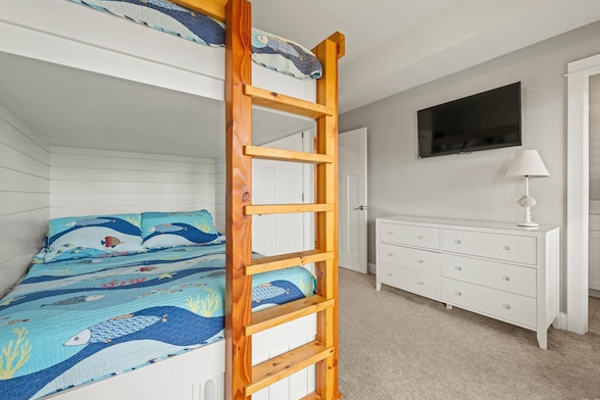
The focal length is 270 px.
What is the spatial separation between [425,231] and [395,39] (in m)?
1.96

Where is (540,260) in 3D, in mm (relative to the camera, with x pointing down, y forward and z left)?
(439, 1862, -1743)

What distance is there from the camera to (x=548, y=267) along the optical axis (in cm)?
188

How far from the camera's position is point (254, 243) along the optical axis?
337 centimetres

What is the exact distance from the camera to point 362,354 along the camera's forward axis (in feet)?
5.99

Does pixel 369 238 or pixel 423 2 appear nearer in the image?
pixel 423 2

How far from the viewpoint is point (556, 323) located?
2133 mm

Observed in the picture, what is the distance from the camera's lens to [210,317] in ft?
3.72

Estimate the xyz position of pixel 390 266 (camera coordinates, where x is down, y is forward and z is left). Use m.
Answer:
(0.74, 2.90, -1.00)

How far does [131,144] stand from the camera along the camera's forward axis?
2.45 metres

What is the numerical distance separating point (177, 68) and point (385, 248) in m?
2.60

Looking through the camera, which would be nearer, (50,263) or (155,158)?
(50,263)

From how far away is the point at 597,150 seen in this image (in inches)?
112

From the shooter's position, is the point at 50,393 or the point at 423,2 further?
the point at 423,2

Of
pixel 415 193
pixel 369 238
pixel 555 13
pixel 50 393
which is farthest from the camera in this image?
pixel 369 238

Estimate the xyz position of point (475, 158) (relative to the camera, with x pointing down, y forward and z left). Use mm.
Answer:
(-424, 2651, -1801)

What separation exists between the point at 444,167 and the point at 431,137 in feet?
1.23

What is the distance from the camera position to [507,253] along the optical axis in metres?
2.03

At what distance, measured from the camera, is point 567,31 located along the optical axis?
2.03 metres

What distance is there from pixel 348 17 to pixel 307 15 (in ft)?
1.21

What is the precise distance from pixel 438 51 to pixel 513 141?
106 cm

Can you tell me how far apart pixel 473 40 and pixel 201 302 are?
2.74m

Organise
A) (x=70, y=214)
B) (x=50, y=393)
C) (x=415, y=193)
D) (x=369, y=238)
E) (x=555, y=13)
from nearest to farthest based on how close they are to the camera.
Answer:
(x=50, y=393)
(x=555, y=13)
(x=70, y=214)
(x=415, y=193)
(x=369, y=238)
